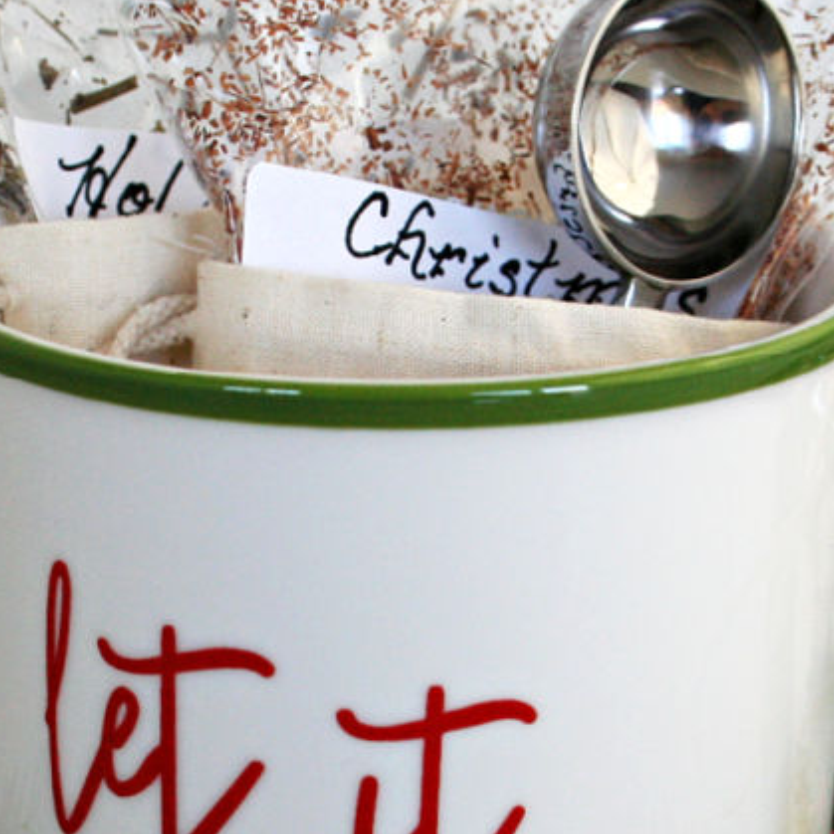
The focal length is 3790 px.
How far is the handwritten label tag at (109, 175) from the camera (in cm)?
39.8
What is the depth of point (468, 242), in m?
0.379
